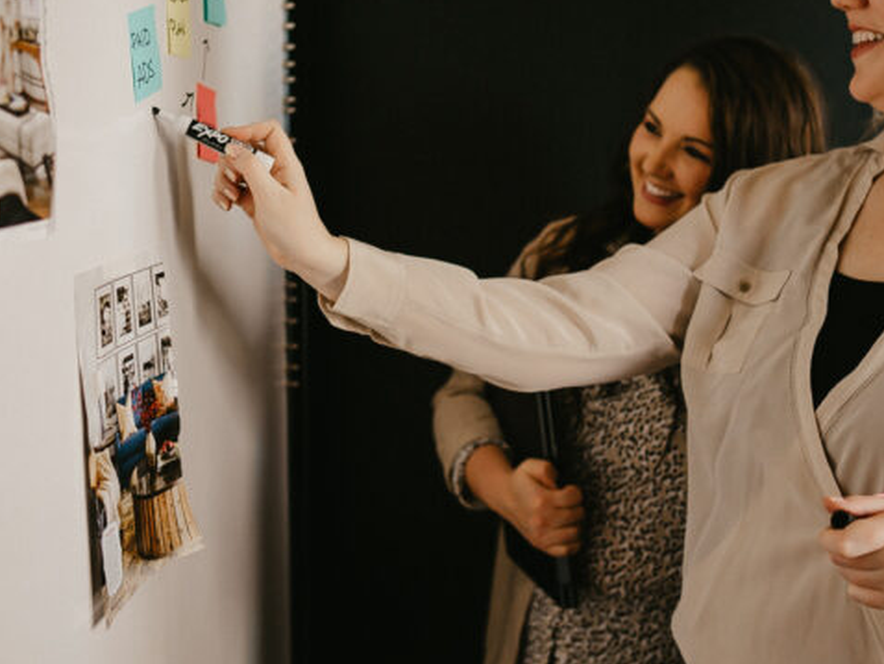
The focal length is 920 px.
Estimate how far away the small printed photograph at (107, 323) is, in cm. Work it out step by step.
Edges: (106, 291), (106, 347)
Actual size ≈ 5.8 cm
Apparent size = 347 − 291 = 56 px
Distance = focal length × actual size ÷ apparent size = 920 × 5.8 ÷ 56 = 95.3 cm
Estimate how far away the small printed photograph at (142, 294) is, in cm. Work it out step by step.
Edges: (141, 270), (144, 328)
Actual size ≈ 6.6 cm
Apparent size = √((144 − 141)² + (328 − 270)²) = 58 px
Distance = focal length × actual size ÷ apparent size = 920 × 6.6 ÷ 58 = 104.7 cm
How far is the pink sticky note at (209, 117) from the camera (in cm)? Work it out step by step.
Edges: (204, 83), (206, 162)
Actual size ≈ 10.8 cm
Apparent size = √((206 − 204)² + (162 − 83)²) = 79 px
Distance = focal length × actual size ÷ apparent size = 920 × 10.8 ÷ 79 = 125.8 cm
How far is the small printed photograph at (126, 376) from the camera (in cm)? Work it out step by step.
Edges: (129, 348), (126, 408)
Actual size ≈ 6.5 cm
Apparent size = √((129 − 126)² + (408 − 348)²) = 60 px
Distance = focal length × actual size ÷ apparent size = 920 × 6.5 ÷ 60 = 99.7 cm
